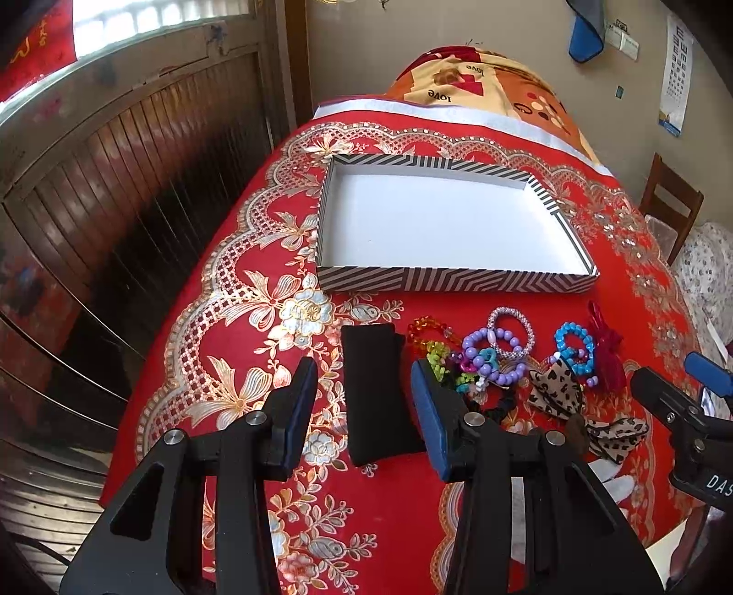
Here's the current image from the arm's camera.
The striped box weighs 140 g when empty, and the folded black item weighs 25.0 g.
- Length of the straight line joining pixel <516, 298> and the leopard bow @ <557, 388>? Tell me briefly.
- The real-world distance between pixel <516, 298> and the leopard bow @ <557, 388> is approximately 4.6 inches.
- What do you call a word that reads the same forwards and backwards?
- A palindrome
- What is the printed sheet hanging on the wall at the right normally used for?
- Keeping track of dates
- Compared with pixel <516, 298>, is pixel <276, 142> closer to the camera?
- no
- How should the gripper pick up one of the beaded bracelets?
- Pinch one band gently and lift it slowly so it doesn't snag on the others or snap.
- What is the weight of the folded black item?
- The folded black item weighs 25.0 g.
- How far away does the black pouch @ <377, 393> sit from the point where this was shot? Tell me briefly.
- The black pouch @ <377, 393> lies at roughly 7.4 inches from the camera.
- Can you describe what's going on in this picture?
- Black gripper jaws with blue pads reach over a red floral tablecloth holding a shallow white-lined box, a folded black item and a pile of colorful beaded bands and a spotted bow.
